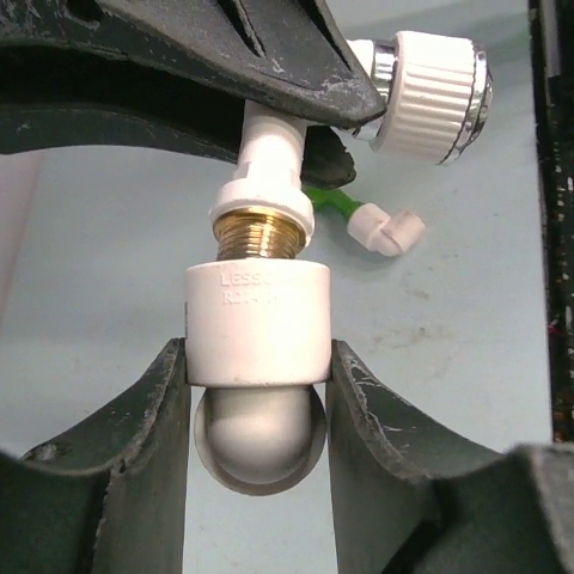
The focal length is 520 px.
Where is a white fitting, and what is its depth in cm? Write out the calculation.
Pixel: (385, 233)
Edge pixels: (351, 217), (418, 240)
Size in the image = √((418 - 351)² + (240 - 217)²) = 71 px
Actual size ≈ 6.6 cm
Depth = focal length · actual size / size in the image = 520 · 6.6 / 71 = 48.3 cm
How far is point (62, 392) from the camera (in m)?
0.641
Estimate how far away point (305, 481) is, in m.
0.470
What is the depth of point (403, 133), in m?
0.146
